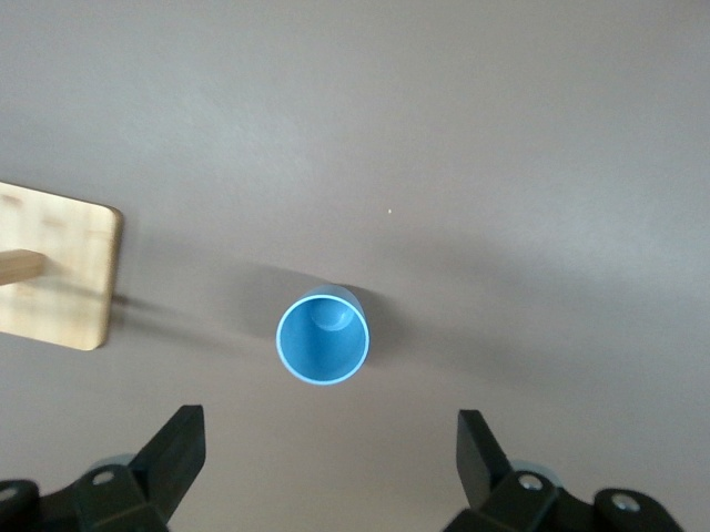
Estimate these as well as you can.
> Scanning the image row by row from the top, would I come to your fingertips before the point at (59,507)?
yes
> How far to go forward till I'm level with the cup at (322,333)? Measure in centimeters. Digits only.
29.7
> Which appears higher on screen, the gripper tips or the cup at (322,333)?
the cup at (322,333)
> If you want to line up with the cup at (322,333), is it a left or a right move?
left
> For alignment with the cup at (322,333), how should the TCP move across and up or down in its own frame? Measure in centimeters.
2.9 to the left, 3.1 down
